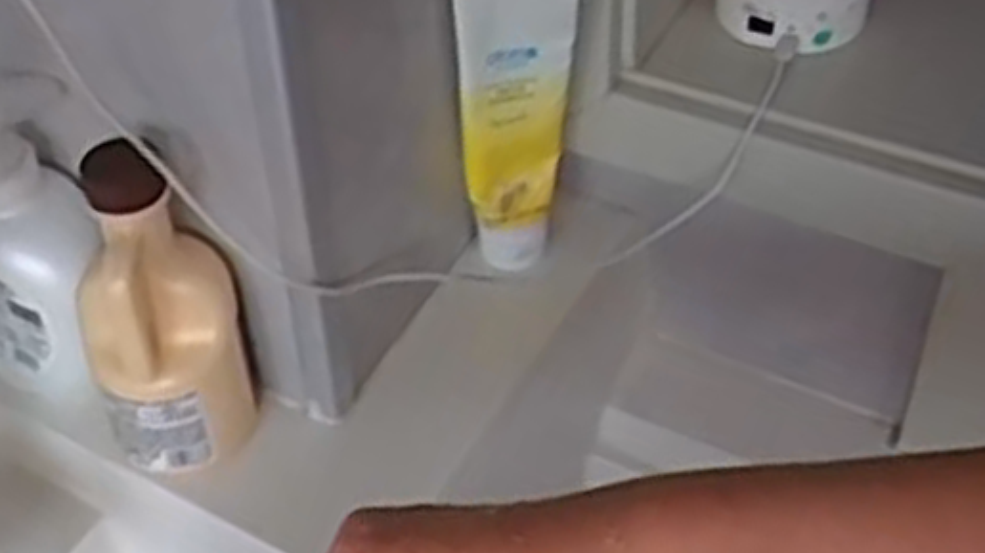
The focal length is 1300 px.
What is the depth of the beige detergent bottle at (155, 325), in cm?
58.7
